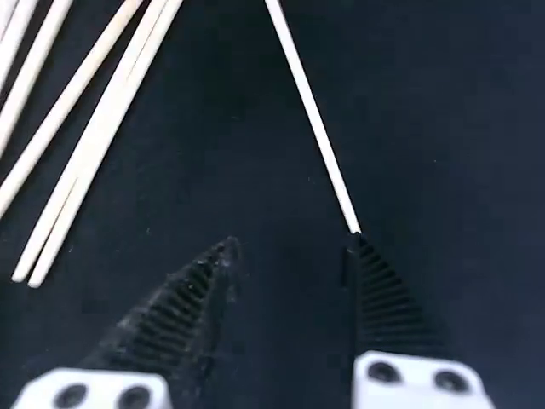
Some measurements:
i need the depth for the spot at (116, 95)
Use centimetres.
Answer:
The camera is 17 cm from the spot at (116, 95).
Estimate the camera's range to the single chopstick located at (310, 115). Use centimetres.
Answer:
Roughly 20 cm.
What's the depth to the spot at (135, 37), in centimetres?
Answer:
The camera is 17 cm from the spot at (135, 37).
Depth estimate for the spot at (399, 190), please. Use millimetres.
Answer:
Somewhere near 223 mm.
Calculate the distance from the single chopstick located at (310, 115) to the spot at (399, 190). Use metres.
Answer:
My estimate is 0.07 m.
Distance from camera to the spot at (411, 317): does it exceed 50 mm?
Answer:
yes
